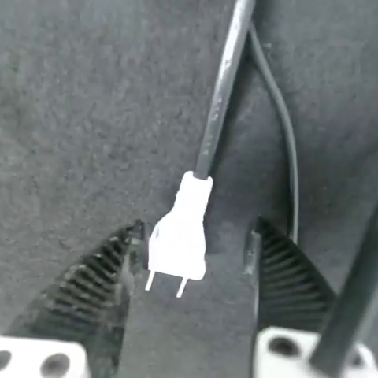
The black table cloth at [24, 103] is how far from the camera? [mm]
109 mm, roughly.
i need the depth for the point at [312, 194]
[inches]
The depth is 4.9 in.
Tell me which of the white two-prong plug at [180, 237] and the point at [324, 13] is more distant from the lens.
It would be the white two-prong plug at [180, 237].
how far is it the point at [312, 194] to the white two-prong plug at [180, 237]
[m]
0.047 m or so.
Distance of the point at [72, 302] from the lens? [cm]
The point at [72, 302] sits about 9.1 cm away.
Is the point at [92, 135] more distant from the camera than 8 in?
nope
